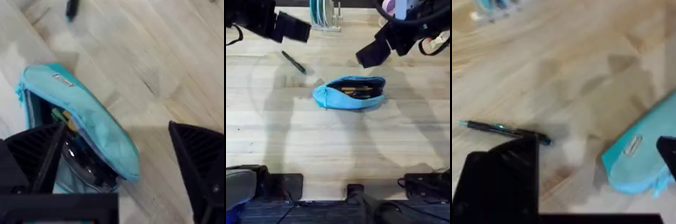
camera to the point at (639, 110) distance pls
a) 898 mm b) 631 mm c) 311 mm d) 443 mm
d
what depth is the pen near (504, 130) at
a) 389 mm b) 545 mm
a
How far from the camera would you say the point at (641, 57) is?
a) 459 mm b) 277 mm
a
